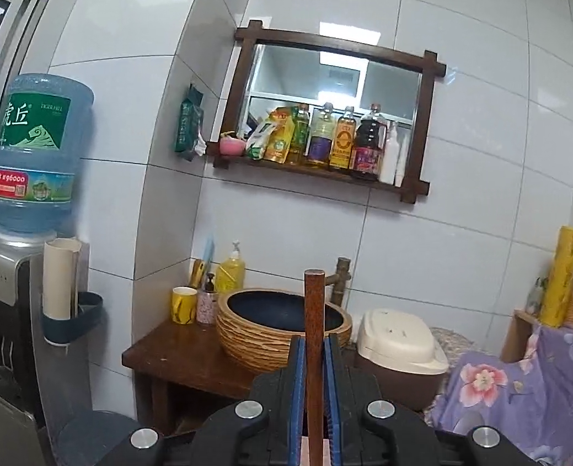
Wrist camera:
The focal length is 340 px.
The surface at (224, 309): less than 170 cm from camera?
yes
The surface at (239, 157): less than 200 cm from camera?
yes
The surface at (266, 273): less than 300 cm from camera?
yes
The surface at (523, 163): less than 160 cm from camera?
yes
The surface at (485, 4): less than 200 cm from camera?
yes
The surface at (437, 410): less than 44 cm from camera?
no
